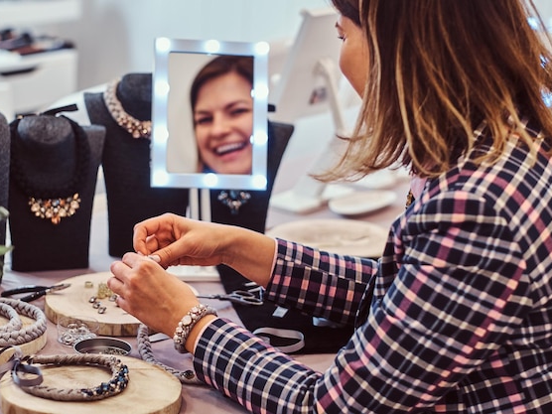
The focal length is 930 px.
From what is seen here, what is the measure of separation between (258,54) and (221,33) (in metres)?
2.61

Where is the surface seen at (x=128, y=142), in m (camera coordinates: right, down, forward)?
(-0.24, -0.10, 1.51)

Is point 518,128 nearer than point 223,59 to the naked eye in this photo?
Yes

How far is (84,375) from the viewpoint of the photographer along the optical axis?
1.06 m

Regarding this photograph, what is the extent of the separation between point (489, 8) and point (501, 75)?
7 centimetres

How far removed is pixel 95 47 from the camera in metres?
4.51

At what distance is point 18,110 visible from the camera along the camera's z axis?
12.2 ft

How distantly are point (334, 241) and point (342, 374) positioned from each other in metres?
0.74

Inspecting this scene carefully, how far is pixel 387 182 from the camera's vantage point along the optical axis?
2145 millimetres

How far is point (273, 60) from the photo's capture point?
6.52 feet

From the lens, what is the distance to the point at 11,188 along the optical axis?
1393 millimetres

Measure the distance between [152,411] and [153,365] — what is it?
0.41 feet

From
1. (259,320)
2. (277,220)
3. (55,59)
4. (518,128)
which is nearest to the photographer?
(518,128)

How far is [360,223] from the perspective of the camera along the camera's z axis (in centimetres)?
174

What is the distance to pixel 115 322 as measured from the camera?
4.00ft

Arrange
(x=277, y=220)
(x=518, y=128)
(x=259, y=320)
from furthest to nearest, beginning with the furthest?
(x=277, y=220) > (x=259, y=320) > (x=518, y=128)

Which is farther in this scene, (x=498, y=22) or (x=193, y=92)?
(x=193, y=92)

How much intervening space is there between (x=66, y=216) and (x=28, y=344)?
1.13 ft

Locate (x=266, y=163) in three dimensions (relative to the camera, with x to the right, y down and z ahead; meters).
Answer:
(-0.02, -0.07, 1.50)

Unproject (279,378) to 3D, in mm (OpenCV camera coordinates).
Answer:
(4, 185, 1001)

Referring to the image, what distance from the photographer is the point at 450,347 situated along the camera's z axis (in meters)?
0.88

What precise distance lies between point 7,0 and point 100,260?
2973 millimetres
